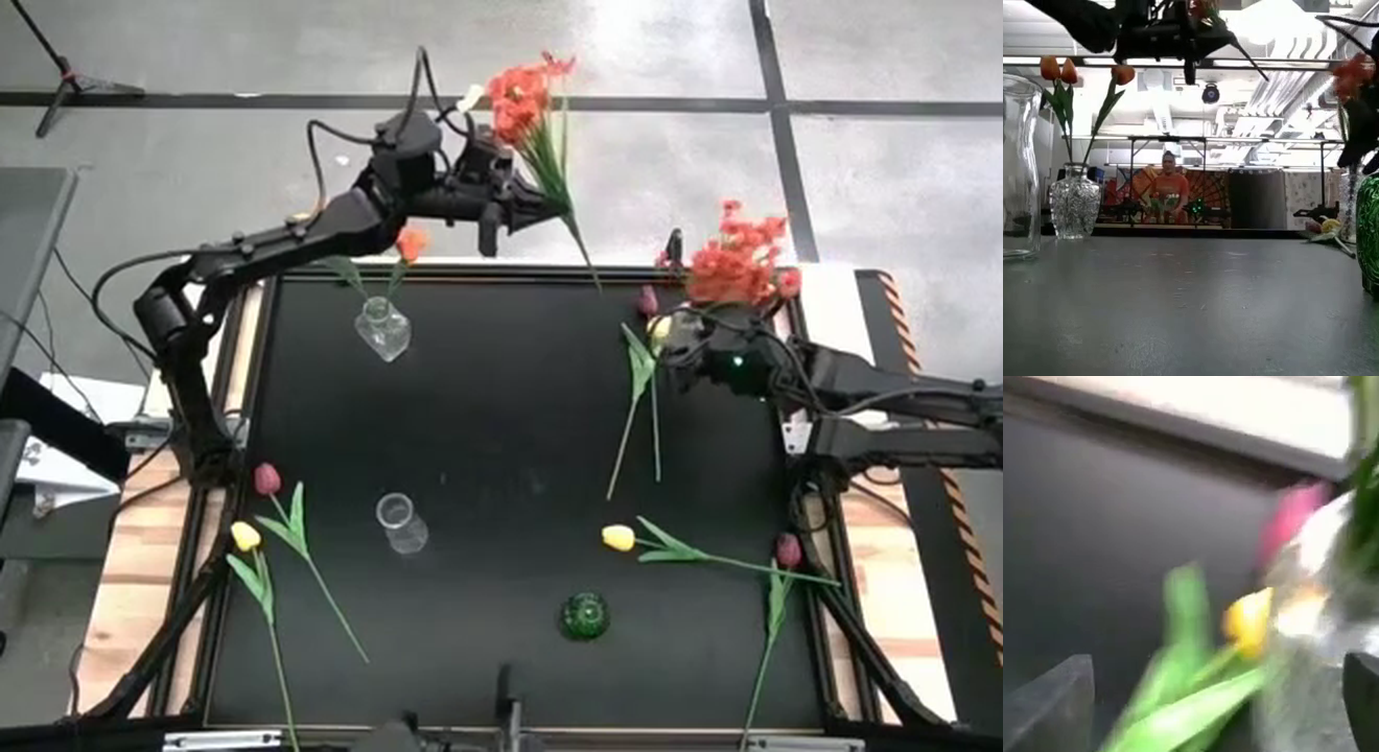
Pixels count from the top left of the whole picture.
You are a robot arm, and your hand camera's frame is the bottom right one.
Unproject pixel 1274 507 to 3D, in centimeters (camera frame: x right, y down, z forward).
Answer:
(5.0, -3.3, 28.9)

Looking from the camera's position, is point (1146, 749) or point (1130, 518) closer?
point (1146, 749)

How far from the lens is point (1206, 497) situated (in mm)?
299

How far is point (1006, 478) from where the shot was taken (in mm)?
326

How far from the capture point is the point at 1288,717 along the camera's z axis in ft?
0.503

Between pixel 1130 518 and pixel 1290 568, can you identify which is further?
pixel 1130 518

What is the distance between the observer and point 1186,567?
0.269 meters

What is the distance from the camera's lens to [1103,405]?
1.135 ft

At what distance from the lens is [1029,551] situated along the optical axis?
0.287 m

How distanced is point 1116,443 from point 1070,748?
27.9 centimetres

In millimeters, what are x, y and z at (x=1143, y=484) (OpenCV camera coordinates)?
(-31, -51, 311)

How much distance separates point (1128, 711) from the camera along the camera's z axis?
0.707 ft

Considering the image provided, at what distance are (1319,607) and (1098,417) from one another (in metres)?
0.281

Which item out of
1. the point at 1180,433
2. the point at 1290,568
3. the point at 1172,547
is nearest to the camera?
the point at 1290,568

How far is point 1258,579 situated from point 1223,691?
79 mm

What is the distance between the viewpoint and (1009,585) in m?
0.274

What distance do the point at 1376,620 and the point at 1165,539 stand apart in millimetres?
183
